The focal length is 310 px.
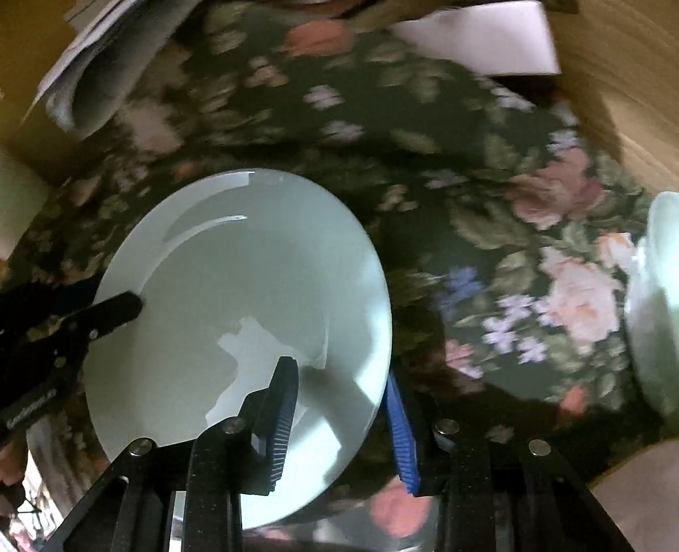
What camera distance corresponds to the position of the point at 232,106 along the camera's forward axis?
124 mm

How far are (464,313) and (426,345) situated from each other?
0.02 metres

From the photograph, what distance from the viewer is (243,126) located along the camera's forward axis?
136mm

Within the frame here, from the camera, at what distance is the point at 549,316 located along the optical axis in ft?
0.40

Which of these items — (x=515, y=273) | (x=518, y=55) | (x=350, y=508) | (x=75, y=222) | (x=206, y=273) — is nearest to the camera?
(x=518, y=55)

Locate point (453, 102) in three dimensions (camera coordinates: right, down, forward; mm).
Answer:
(43, -66, 99)

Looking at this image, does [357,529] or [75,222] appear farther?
[75,222]

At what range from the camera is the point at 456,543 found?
0.123 feet

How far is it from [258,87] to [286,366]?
113 millimetres

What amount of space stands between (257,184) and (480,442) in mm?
147

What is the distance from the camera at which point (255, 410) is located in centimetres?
8.4

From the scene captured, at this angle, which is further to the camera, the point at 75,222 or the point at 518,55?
the point at 75,222

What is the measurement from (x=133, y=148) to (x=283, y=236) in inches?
6.47

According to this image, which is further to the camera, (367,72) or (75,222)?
(75,222)

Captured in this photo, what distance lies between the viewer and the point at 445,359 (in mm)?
124

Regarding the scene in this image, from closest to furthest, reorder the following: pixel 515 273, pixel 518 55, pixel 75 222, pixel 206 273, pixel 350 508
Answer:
pixel 518 55 → pixel 350 508 → pixel 515 273 → pixel 206 273 → pixel 75 222

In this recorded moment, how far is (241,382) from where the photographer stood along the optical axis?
130 mm

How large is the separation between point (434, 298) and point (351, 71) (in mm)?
100

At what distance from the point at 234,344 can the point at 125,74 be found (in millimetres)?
132

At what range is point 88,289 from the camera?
6.11 inches

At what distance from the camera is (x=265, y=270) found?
14.6 centimetres

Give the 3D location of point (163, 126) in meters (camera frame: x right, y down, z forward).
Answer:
(-0.103, -0.089, 0.147)

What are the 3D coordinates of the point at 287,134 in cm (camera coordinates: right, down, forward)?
(-2.4, -6.7, 13.7)
